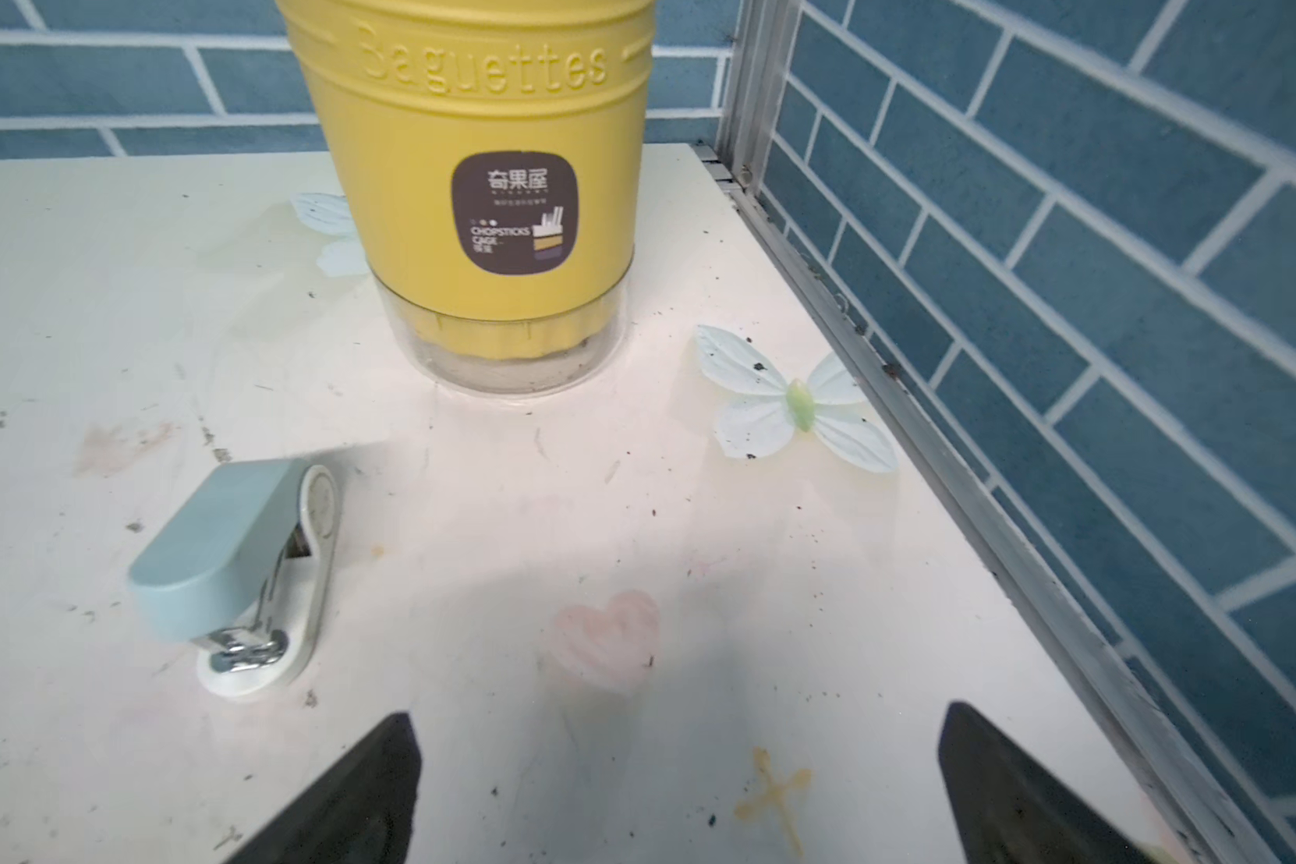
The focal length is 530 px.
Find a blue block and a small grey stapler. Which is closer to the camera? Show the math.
Blue block: at (1128, 159), depth ≈ 21.6 cm
Small grey stapler: at (229, 575), depth ≈ 13.1 cm
Depths: 13.1 < 21.6
Answer: small grey stapler
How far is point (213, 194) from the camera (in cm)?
29.9
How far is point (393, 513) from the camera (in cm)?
19.7
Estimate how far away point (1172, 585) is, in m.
0.224
